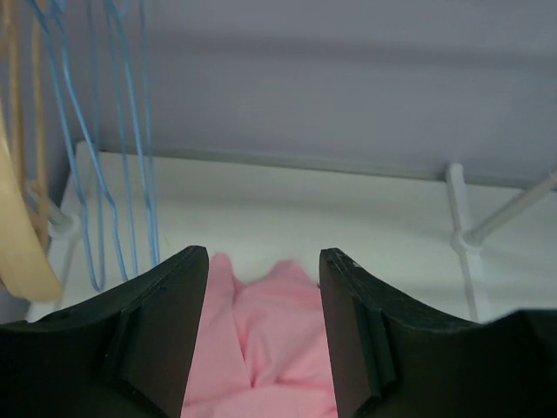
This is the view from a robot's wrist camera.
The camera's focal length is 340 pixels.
Operator: For the spot at pixel <311, 348> and the spot at pixel <321, 148>, whose distance to the camera is larger? Answer in a sentence.
Robot: Of the spot at pixel <311, 348> and the spot at pixel <321, 148>, the one sitting further away is the spot at pixel <321, 148>.
Operator: What's the spatial distance between the spot at pixel <399, 74> and the spot at pixel <321, 148>? Answer in a sentence.
Robot: The real-world distance between the spot at pixel <399, 74> and the spot at pixel <321, 148> is approximately 0.218 meters.
Operator: Camera-to-spot at pixel <399, 74> range? Answer in a sentence.
Robot: The range from the camera to the spot at pixel <399, 74> is 0.557 meters.
Operator: Which has the larger depth value, the spot at pixel <292, 379> or the spot at pixel <407, 123>? Answer in a sentence.
Robot: When the spot at pixel <292, 379> and the spot at pixel <407, 123> are compared by camera distance, the farther is the spot at pixel <407, 123>.
